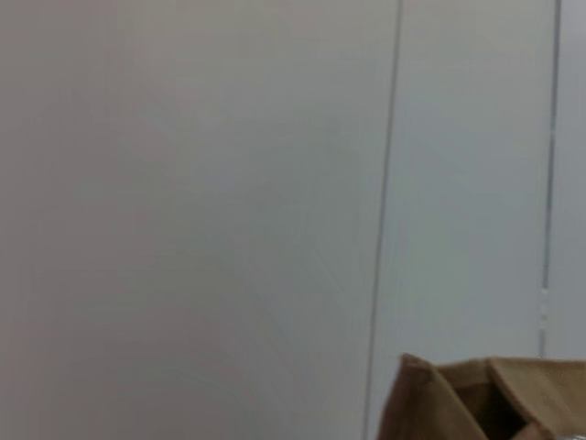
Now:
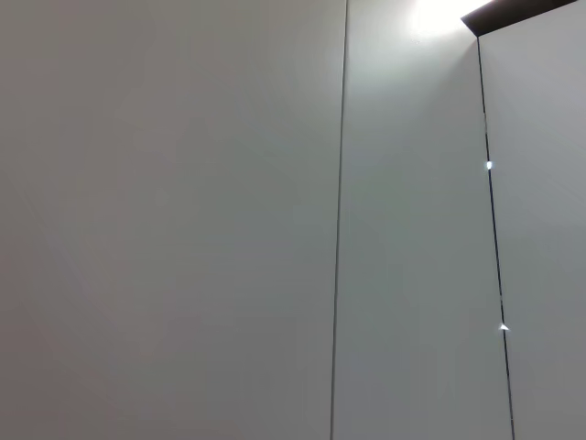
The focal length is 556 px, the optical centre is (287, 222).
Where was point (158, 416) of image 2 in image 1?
[225, 188]
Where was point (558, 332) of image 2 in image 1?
out of view
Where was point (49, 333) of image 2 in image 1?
[127, 103]
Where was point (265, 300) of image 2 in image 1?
[321, 90]
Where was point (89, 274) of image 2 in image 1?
[158, 49]
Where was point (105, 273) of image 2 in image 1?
[173, 50]
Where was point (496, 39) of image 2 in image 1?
out of view
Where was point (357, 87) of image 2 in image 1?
out of view
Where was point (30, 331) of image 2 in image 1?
[110, 100]
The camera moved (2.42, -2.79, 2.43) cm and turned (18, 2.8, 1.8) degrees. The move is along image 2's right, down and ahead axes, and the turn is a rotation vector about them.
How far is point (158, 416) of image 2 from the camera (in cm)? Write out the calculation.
Match in image 1: (225, 188)
Lens distortion: small
Corrected for the turn = (225, 188) rotated by (-18, -2.8, -1.8) degrees = (196, 369)
Shift in y = 369 - 416 = -47 px
Pixels from centre = 369 - 222 = 147 px
Depth = (focal length * move down - pixels from centre * move ahead) / shift = (556 * (-2.79) - 147 * 2.43) / (-47) = (-1551.24 - 357.21) / (-47) = -1908.45 / (-47) = 40.6 cm
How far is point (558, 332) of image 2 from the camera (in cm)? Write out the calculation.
Match in image 1: out of view, so can't triangulate
Depth: about 83.9 cm
